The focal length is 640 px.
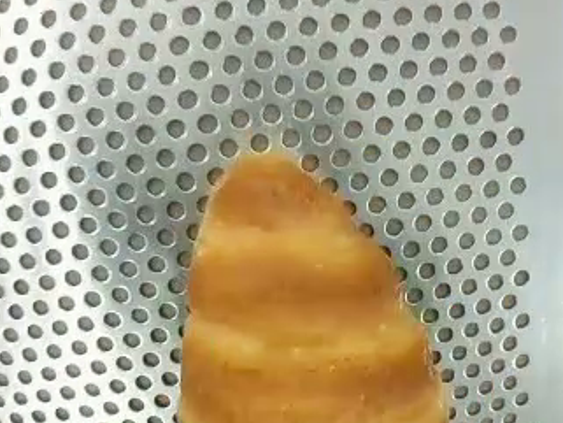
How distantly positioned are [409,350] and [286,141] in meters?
0.061

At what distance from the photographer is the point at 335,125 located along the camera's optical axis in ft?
0.532

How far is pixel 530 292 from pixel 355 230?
2.65 inches

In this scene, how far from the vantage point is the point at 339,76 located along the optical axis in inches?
6.34

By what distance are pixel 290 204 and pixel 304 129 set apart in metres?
0.031

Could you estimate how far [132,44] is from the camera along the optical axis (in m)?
0.155

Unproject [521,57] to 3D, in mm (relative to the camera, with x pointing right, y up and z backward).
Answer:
(64, 42, -159)

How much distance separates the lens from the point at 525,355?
0.181 meters

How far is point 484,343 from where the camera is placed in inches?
7.06

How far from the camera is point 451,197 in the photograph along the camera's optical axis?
0.168 metres

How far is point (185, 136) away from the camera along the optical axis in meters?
0.162

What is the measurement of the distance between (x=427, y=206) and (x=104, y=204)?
0.283ft

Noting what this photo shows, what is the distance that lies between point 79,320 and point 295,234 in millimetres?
75

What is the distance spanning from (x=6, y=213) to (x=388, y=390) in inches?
4.38

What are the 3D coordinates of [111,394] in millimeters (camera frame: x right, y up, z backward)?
(-51, -53, -179)

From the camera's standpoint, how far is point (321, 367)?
13.3 centimetres

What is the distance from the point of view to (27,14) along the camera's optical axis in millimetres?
152

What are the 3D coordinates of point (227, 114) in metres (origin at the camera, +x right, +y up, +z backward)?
(-0.014, 0.025, -0.161)
